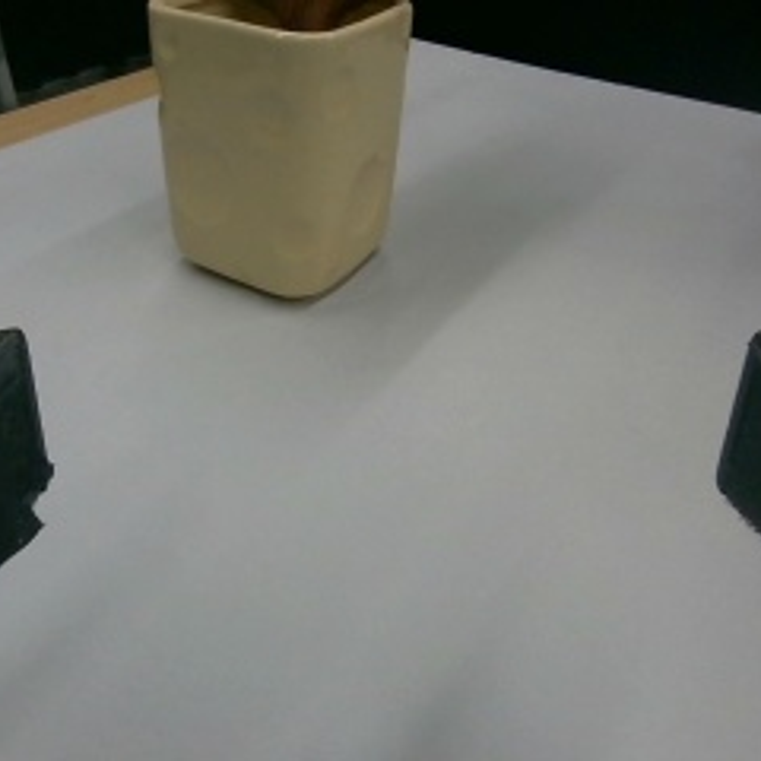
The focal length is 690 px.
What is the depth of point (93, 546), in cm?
19.9
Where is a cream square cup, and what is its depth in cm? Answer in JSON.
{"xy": [286, 150], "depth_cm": 25.1}
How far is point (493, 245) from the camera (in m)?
0.350
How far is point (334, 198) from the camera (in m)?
0.268
